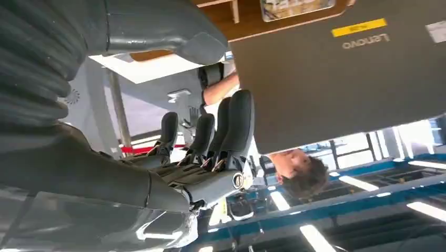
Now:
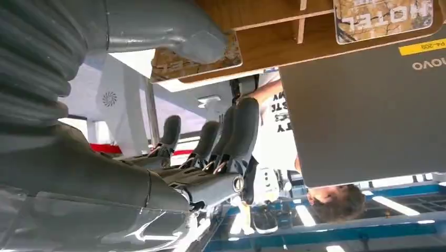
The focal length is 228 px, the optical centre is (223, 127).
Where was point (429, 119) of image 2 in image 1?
[356, 90]
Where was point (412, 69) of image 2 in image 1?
[343, 48]
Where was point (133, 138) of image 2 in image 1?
[102, 138]
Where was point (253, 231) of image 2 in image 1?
[230, 218]
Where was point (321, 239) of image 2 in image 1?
[295, 220]
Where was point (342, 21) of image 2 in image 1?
[266, 2]
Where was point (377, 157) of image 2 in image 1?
[317, 124]
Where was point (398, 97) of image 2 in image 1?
[332, 72]
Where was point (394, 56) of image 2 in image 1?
[328, 38]
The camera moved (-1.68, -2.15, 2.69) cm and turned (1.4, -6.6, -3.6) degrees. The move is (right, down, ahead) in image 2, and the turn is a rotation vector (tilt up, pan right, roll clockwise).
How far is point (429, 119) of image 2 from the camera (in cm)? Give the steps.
In image 1: (356, 90)
Lens distortion: small
With the camera's turn undone = (356, 90) rotated by (-1.4, 6.6, 3.6) degrees = (395, 103)
Shift in x = 395 - 429 = -34 px
Pixels from centre = 395 - 223 = 172 px
Depth = (focal length * move right - pixels from centre * move ahead) / shift = (228 * (-1.68) - 172 * 2.69) / (-34) = (-383.04 - 462.68) / (-34) = -845.72 / (-34) = 24.9 cm
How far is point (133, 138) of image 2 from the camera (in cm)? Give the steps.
In image 1: (102, 138)
Lens distortion: small
With the camera's turn undone = (102, 138) rotated by (-1.4, 6.6, 3.6) degrees = (133, 136)
Shift in y = 136 - 138 = -2 px, too small to triangulate
Depth ~ 135.9 cm
